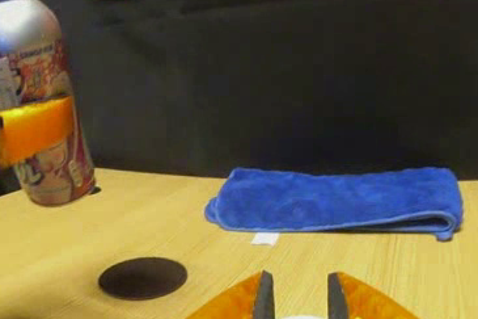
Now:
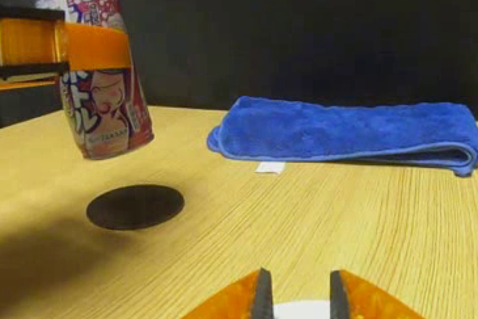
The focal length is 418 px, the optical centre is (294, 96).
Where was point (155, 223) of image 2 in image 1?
[159, 295]
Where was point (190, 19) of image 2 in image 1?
[183, 90]
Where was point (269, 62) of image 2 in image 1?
[260, 132]
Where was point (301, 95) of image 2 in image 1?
[292, 162]
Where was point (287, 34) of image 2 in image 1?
[276, 106]
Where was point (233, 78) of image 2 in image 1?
[227, 147]
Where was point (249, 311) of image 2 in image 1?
on the gripper
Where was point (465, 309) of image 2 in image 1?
out of view
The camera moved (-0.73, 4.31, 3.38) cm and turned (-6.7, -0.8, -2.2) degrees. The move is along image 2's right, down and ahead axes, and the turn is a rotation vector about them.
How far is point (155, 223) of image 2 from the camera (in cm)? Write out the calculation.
In image 1: (159, 295)
Lens distortion: too large to triangulate
Depth by eye: about 34.3 cm
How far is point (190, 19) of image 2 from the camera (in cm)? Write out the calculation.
In image 1: (183, 90)
Lens distortion: too large to triangulate
Depth by eye: about 63.5 cm
